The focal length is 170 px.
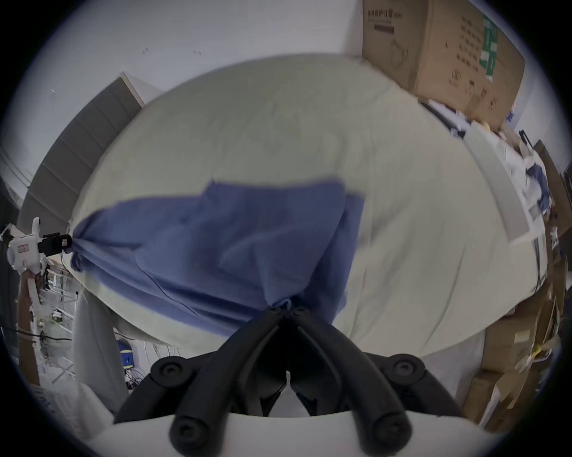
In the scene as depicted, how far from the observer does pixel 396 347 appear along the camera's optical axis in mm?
123

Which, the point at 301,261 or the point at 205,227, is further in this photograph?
the point at 205,227

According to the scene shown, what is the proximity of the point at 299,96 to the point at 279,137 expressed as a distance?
0.552ft

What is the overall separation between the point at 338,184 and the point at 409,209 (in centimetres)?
9.7

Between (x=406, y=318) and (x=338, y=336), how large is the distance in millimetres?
132

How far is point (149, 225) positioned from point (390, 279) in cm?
34.1

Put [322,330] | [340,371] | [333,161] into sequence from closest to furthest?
[340,371] < [322,330] < [333,161]

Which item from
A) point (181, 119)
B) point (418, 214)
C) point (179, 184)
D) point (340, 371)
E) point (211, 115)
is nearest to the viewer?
point (340, 371)

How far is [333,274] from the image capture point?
15.8 centimetres

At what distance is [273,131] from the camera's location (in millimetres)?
256

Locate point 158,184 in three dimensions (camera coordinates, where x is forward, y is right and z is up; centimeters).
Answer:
(25.1, -23.5, 8.3)

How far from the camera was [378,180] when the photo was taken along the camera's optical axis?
196 millimetres

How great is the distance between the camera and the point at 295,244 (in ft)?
0.560

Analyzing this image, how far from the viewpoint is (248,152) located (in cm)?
24.2

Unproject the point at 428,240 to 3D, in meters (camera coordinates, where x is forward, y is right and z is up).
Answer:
(0.157, 0.172, -0.014)

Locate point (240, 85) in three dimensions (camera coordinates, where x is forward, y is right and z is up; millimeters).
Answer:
(391, -141, 444)

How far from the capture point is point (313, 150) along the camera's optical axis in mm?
227

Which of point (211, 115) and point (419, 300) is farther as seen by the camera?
point (211, 115)

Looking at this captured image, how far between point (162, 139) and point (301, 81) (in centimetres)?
40.3

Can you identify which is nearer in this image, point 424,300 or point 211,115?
point 424,300

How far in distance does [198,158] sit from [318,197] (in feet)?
0.720

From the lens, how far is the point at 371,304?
5.67 inches

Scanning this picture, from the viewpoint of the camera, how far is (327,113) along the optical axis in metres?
0.265
